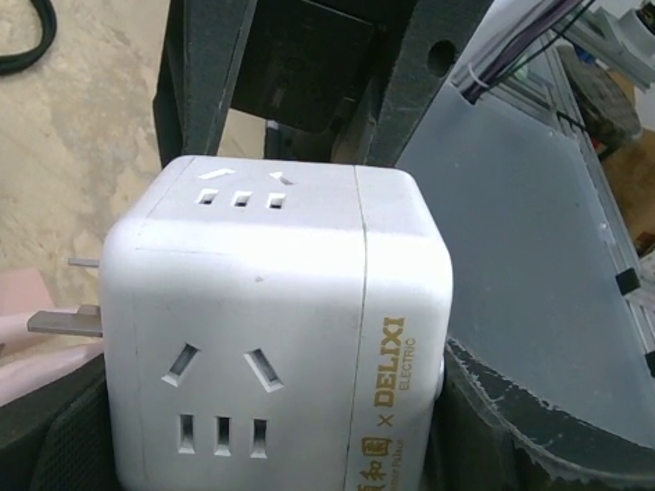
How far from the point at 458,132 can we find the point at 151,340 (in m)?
0.700

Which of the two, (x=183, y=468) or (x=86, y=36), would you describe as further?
(x=86, y=36)

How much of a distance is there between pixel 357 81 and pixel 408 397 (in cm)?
12.1

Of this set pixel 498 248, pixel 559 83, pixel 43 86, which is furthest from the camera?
pixel 559 83

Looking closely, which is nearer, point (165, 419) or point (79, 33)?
point (165, 419)

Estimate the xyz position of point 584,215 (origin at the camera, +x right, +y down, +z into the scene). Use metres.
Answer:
(0.358, -0.042, 0.830)

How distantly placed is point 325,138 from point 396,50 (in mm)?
62

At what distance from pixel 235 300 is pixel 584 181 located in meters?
0.902

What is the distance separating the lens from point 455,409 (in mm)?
97

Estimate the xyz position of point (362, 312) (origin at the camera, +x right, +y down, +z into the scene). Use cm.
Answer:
(0.5, 1.0, 9.3)

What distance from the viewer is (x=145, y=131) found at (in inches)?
18.43

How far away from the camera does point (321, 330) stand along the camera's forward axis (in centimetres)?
9.4

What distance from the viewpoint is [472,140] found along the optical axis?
0.760 meters

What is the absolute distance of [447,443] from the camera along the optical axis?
0.329 feet

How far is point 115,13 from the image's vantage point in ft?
1.705

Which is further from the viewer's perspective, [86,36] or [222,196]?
[86,36]

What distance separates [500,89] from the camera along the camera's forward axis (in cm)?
89.9

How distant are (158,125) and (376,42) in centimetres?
7.4

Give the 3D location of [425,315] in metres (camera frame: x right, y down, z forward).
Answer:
(0.015, 0.011, 0.094)

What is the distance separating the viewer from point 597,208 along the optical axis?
871mm

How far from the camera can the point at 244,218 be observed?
99 millimetres

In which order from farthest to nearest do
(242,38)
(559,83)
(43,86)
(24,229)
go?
(559,83) → (43,86) → (24,229) → (242,38)
